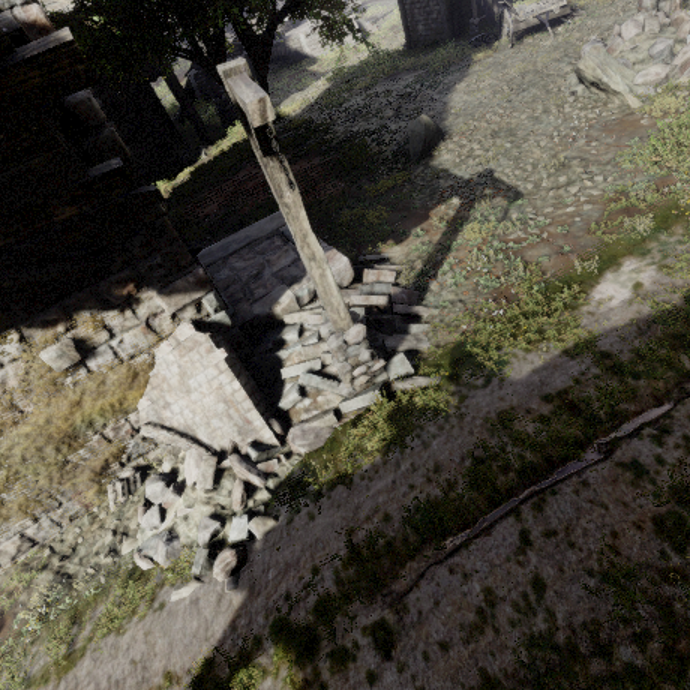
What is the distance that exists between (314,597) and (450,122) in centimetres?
1266

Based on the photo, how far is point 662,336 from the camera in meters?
5.99

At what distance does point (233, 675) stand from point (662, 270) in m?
7.50

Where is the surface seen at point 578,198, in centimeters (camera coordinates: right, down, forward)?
(444, -279, 865)

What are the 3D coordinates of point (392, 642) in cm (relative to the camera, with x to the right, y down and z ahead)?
(50, 298, 505)

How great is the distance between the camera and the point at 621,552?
4.66m

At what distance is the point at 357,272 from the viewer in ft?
31.2

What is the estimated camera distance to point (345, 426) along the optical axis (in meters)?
7.28

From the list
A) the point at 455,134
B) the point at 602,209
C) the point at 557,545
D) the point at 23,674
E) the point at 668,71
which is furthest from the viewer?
the point at 455,134

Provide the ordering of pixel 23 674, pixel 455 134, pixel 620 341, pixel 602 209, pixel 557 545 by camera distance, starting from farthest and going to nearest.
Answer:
pixel 455 134 > pixel 602 209 > pixel 23 674 > pixel 620 341 > pixel 557 545

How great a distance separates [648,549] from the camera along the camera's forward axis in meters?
4.58

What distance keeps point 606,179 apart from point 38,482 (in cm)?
1092

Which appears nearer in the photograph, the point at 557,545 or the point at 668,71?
the point at 557,545

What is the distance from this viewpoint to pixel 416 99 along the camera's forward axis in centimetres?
1628

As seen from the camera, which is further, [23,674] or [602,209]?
[602,209]

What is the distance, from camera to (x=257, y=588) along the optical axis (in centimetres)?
602

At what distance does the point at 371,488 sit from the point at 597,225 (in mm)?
5886

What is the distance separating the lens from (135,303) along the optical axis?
22.7ft

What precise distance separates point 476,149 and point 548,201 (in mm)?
3403

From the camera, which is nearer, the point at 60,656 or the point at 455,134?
the point at 60,656

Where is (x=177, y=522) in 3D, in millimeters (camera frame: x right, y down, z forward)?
(-2309, 2451, 7086)

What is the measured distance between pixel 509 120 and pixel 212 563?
466 inches

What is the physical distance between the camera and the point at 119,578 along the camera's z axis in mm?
7112
